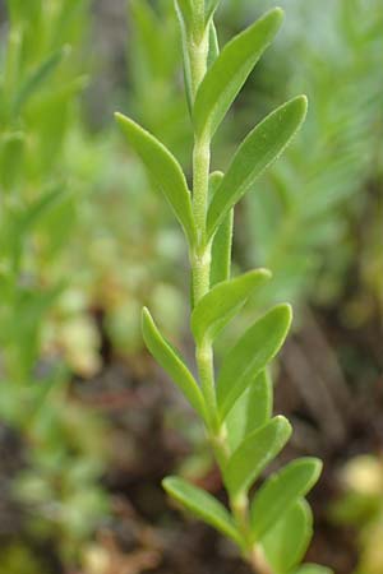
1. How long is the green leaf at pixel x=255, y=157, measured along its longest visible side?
1.8 cm
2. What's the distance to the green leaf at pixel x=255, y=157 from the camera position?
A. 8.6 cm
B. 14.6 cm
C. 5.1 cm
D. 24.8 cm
B
